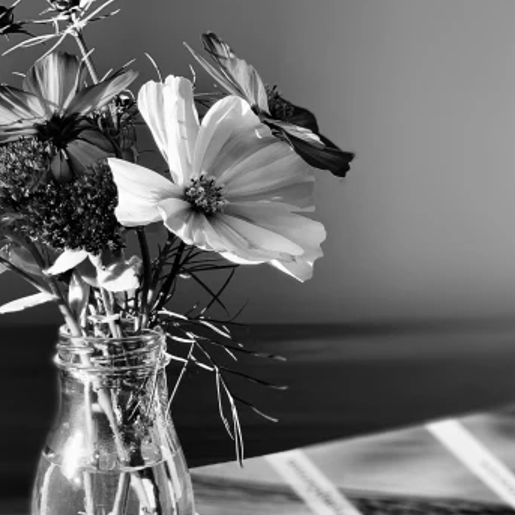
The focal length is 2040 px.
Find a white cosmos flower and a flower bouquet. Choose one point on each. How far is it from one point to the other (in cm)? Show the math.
White cosmos flower: pixel (221, 182), depth ≈ 75.6 cm
Flower bouquet: pixel (119, 301), depth ≈ 79.2 cm
Difference across the image ≈ 6.0 cm
Depth difference = 79.2 − 75.6 = 3.6 cm
Total distance = √(difference across the image² + depth difference²) = √(6.0² + 3.6²) = 7.0 cm
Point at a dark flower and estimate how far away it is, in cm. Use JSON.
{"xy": [14, 207], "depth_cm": 74.6}
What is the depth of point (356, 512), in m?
0.953
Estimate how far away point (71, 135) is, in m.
0.753
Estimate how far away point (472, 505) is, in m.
0.967
